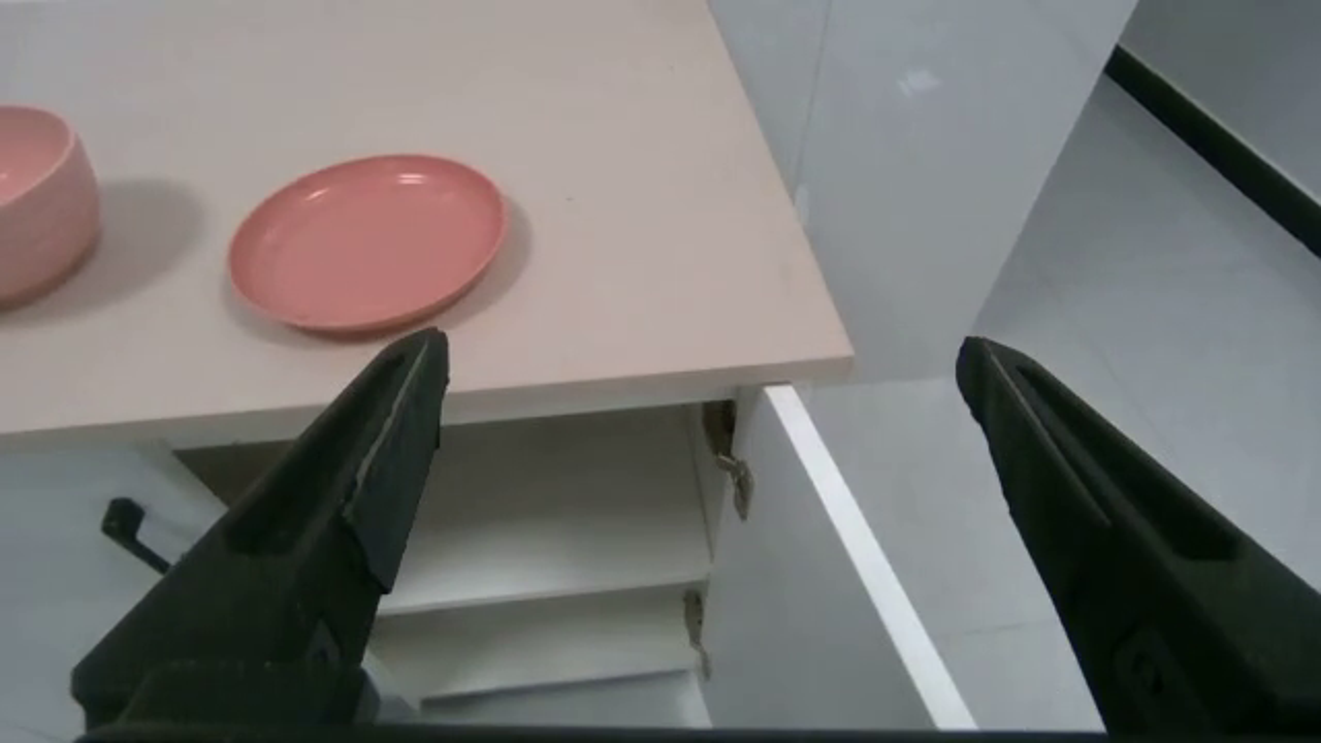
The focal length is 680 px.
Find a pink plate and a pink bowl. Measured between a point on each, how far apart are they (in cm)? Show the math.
Pink plate: at (364, 246), depth ≈ 45.3 cm
Pink bowl: at (48, 182), depth ≈ 37.9 cm
Difference across the image ≈ 14.7 cm
Depth difference = 45.3 - 37.9 = 7.4 cm
Straight-line distance = √(difference across the image² + depth difference²) = √(14.7² + 7.4²) = 16.5 cm
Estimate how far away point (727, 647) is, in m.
0.70
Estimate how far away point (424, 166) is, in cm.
49.2
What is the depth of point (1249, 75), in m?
1.71
